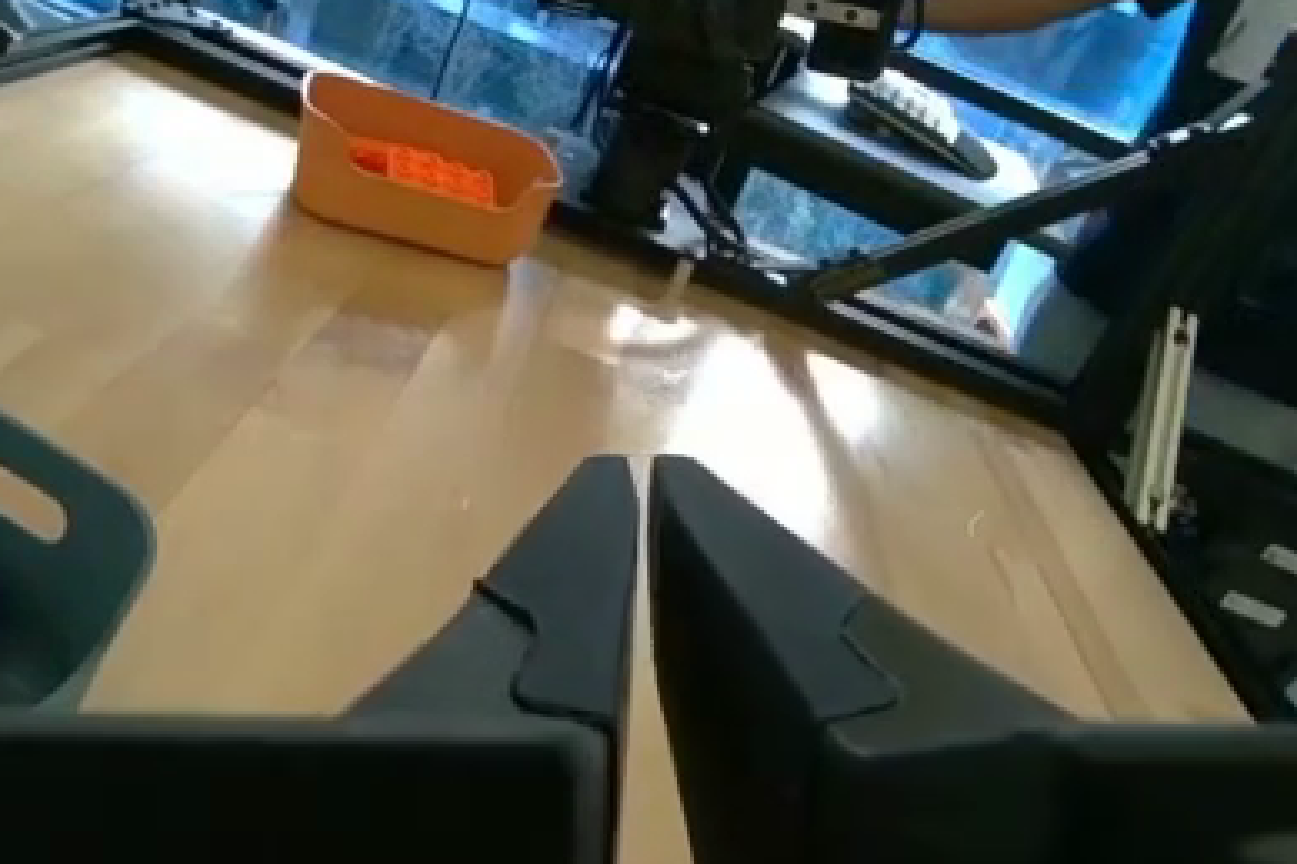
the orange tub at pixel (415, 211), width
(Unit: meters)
0.140 m

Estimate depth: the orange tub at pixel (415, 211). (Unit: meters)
0.601 m

